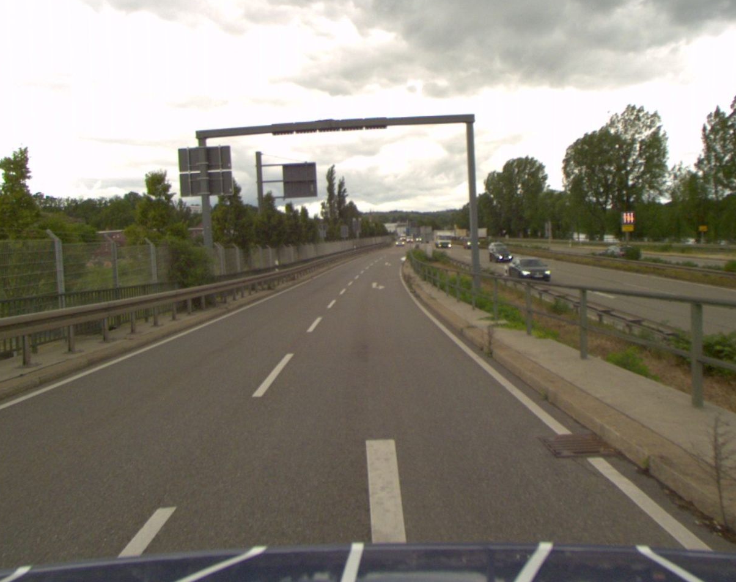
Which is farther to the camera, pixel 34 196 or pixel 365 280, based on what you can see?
pixel 365 280

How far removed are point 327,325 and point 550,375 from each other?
7847mm

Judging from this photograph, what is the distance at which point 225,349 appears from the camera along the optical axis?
11.3 metres

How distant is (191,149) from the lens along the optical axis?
75.6 ft

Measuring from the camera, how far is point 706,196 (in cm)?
7460

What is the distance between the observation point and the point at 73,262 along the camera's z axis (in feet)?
39.4

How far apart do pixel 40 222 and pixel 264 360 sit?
6216mm

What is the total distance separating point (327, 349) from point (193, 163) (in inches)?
602

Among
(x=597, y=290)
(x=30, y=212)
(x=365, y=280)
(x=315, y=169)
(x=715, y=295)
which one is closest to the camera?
(x=30, y=212)

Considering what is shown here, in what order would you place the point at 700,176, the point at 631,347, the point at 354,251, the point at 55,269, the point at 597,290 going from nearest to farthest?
the point at 55,269 < the point at 631,347 < the point at 597,290 < the point at 354,251 < the point at 700,176

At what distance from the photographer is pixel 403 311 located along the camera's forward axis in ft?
59.0

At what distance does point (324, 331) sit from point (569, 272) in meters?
32.3

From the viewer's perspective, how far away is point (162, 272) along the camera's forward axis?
1667 cm

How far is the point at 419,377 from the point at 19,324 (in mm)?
6839

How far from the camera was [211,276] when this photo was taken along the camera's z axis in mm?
19516

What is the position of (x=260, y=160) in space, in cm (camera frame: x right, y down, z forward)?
(-776, -925, 3881)

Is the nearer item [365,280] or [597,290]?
[597,290]

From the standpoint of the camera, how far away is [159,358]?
10457 mm

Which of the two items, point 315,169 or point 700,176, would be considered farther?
point 700,176

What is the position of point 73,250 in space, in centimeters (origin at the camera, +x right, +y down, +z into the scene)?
(-661, -91, 1224)

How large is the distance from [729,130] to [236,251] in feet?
213

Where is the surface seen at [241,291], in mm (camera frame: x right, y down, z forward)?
(-5802, -23, 25040)

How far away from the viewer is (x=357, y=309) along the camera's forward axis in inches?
726
